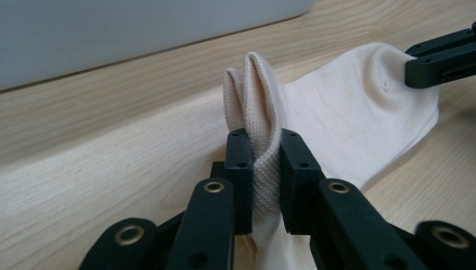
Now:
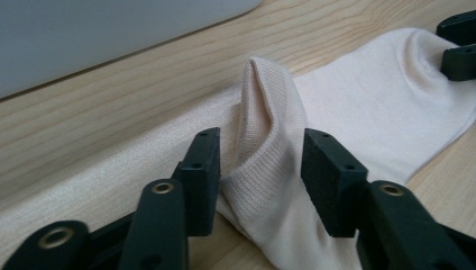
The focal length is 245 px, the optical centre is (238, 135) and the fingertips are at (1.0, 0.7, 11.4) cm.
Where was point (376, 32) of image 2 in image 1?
[385, 37]
